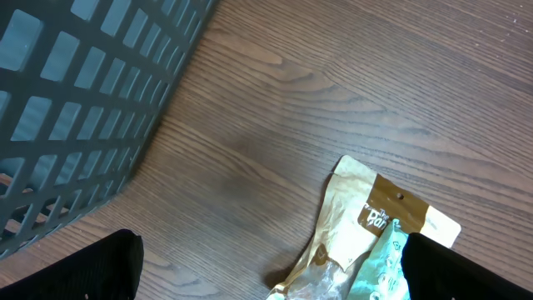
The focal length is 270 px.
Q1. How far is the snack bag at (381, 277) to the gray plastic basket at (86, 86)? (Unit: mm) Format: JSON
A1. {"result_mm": 296}

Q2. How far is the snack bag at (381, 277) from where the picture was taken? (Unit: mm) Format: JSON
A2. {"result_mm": 265}

